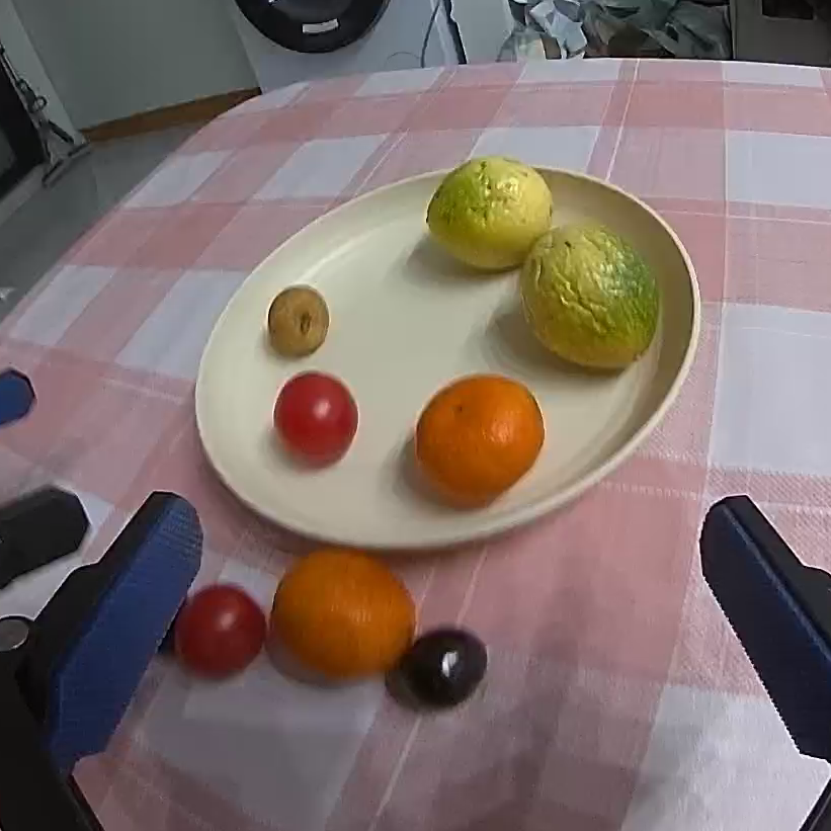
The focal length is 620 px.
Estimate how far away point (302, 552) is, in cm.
20.0
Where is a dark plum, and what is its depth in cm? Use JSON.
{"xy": [442, 664], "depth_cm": 14.3}
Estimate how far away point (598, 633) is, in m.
0.158
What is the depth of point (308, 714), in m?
0.158
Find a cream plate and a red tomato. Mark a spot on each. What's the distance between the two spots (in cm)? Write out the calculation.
Cream plate: pixel (381, 282), depth ≈ 28.8 cm
Red tomato: pixel (315, 416), depth ≈ 20.5 cm
Gap in the image plane ≈ 5.3 cm
Depth gap = 28.8 − 20.5 = 8.3 cm
Straight-line distance = √(gap in the image plane² + depth gap²) = √(5.3² + 8.3²) = 9.8 cm
